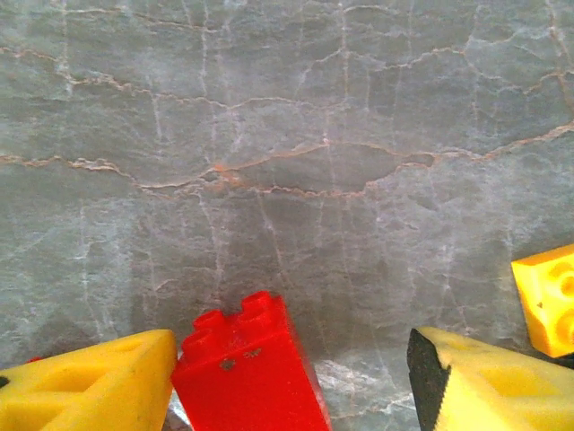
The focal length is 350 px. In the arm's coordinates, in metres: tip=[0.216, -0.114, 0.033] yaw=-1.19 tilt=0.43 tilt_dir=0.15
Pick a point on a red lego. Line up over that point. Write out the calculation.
Red lego: pixel (244, 376)
Going straight down, the gripper lands at: (287, 347)
Gap right in the image ≈ -0.011 m
Gap up in the image ≈ -0.004 m
Image right, in the arm's axes = (cos(yaw), sin(yaw)) = (cos(-1.19), sin(-1.19)) = (0.372, -0.928)
Image up, in the arm's axes = (-sin(yaw), cos(yaw)) = (0.928, 0.372)
Move = gap right × image right + gap up × image up = -0.011 × (0.372, -0.928) + (-0.004) × (0.928, 0.372) = (-0.008, 0.009) m
New position = tip + move = (0.216, -0.114) + (-0.008, 0.009) = (0.208, -0.105) m
Distance to move = √((-0.008)² + 0.009²) = 0.012 m
Lined up already (within 0.02 m)? 0.012 < 0.02, so yes
